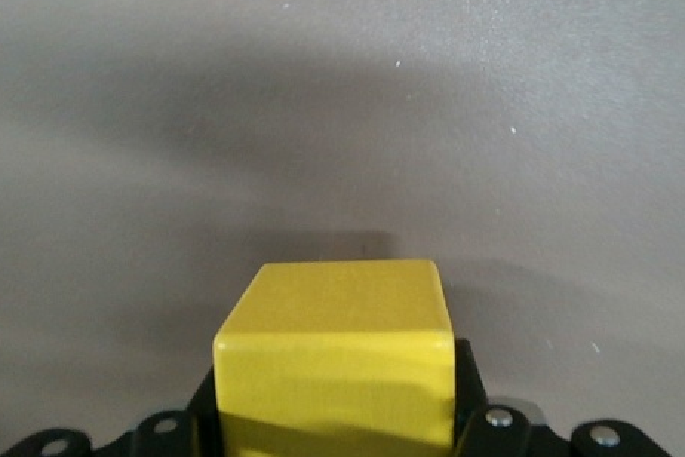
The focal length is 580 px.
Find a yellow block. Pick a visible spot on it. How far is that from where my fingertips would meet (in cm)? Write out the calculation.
Where the fingertips would meet: pixel (348, 373), depth ≈ 16.4 cm
Yellow block: pixel (334, 353), depth ≈ 11.5 cm
Forward = object depth − fingertip depth = 11.5 − 16.4 = -4.9 cm
Right of the fingertips ≈ 0.0 cm
Down from the fingertips ≈ -2.2 cm
Total distance = √(forward² + right² + down²) = √((-4.9)² + 0.0² + (-2.2)²) = 5.4 cm
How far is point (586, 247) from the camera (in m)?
0.20
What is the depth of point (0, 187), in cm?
20.0
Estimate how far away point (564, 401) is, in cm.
20.6
